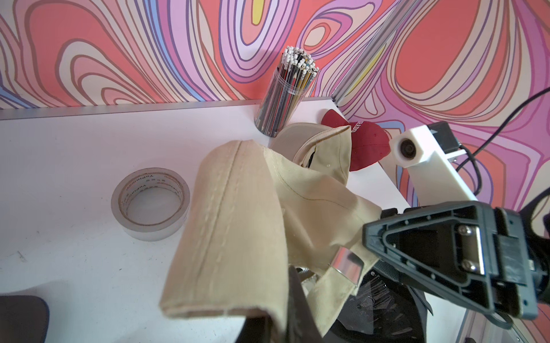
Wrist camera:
### What would you say the width of the pencil cup at 285,93 is?
A: 0.08 meters B: 0.14 meters
A

### Okay, and how long is the pencil cup at 285,93?
A: 0.07 meters B: 0.15 meters
B

### camera to the pencil cup at 285,93 distance pls
A: 0.27 meters B: 0.42 meters C: 0.17 meters D: 0.65 meters
B

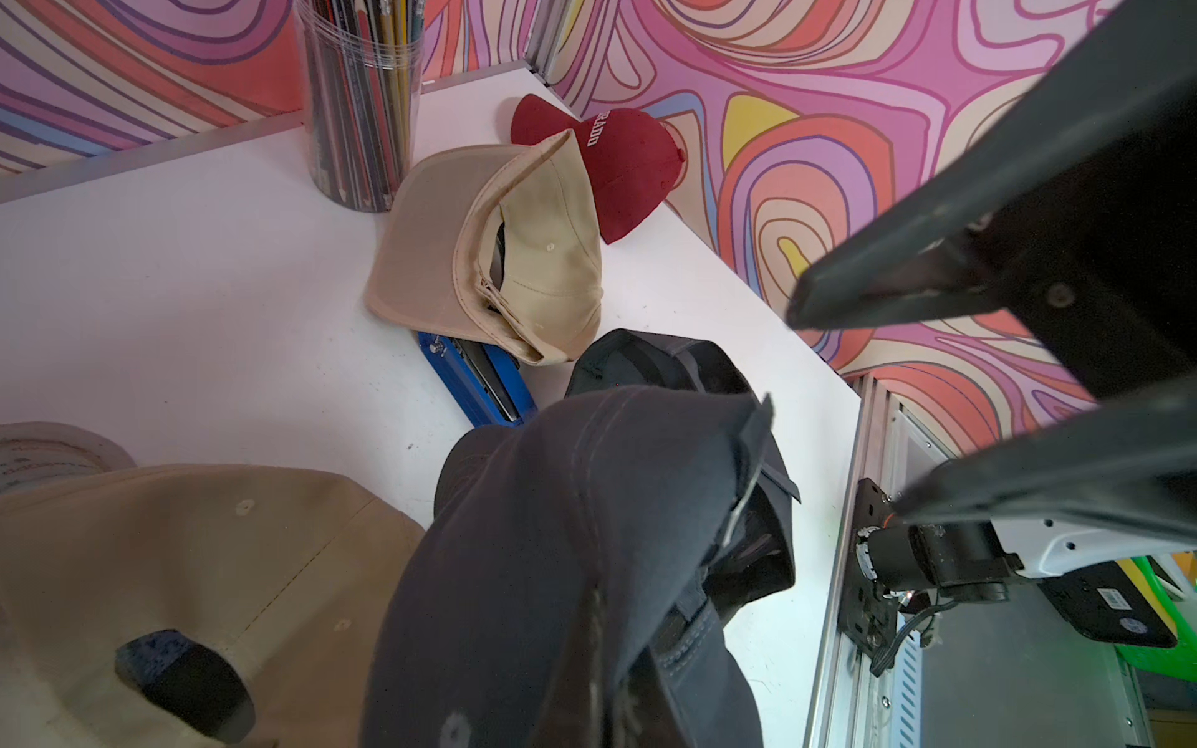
### What would you say the width of the beige cap at 471,191 is?
A: 0.06 meters B: 0.20 meters C: 0.38 meters D: 0.11 meters
B

### camera to the pencil tub at 359,68 distance pls
A: 0.45 meters B: 0.30 meters
B

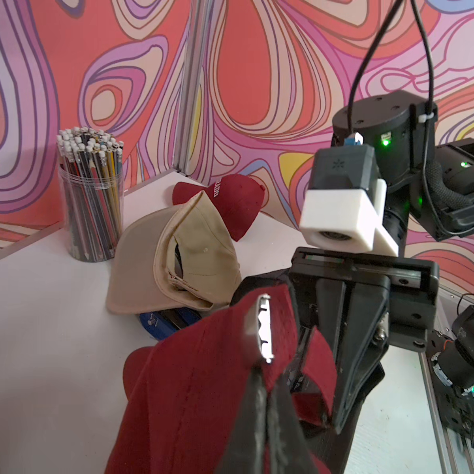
### camera to the beige cap at 148,285 distance pls
A: 0.40 meters B: 0.25 meters
A

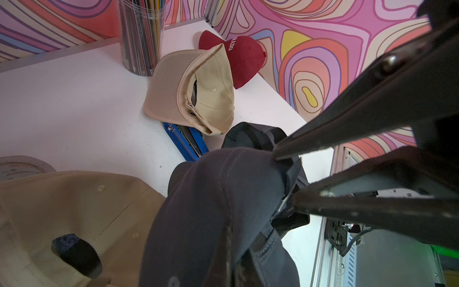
### camera to the beige cap at 187,67 distance pls
A: 0.19 meters B: 0.37 meters C: 0.75 meters D: 1.49 meters
B

